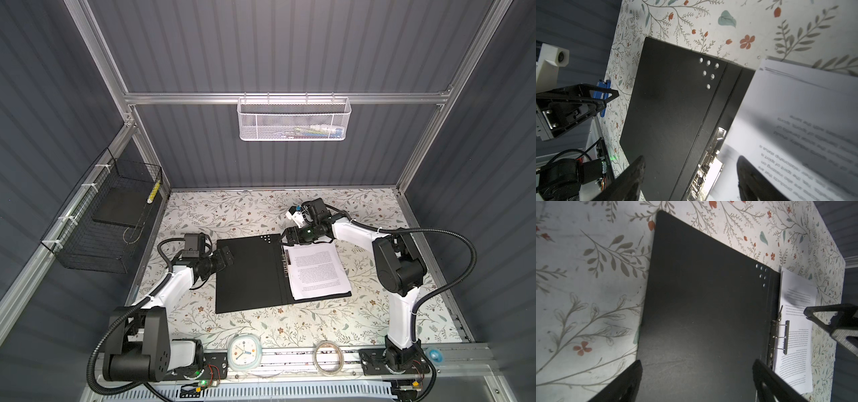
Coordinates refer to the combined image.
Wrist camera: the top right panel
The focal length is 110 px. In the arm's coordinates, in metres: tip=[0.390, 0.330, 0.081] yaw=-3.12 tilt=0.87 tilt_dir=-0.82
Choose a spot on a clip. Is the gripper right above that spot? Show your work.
Clip: at (710, 156)
Going straight down, the gripper lands at: (721, 145)
Offset right in the picture ≈ -0.019 m
Offset up in the picture ≈ -0.018 m
Picture right, in the arm's axes = (cos(yaw), sin(yaw)) = (cos(-3.12), sin(-3.12)) = (-1.000, -0.022)
Picture up, in the arm's axes = (-sin(yaw), cos(yaw)) = (0.022, -1.000)
Move = offset right × picture right + offset up × picture up = -0.019 × (-1.000, -0.022) + (-0.018) × (0.022, -1.000) = (0.019, 0.018) m
Target = tip + move = (0.390, 0.330) + (0.019, 0.018) = (0.409, 0.348) m
Distance to move = √(0.019² + 0.018²) = 0.026 m
Lined up (within 0.02 m)? 0.026 ≥ 0.02, so no
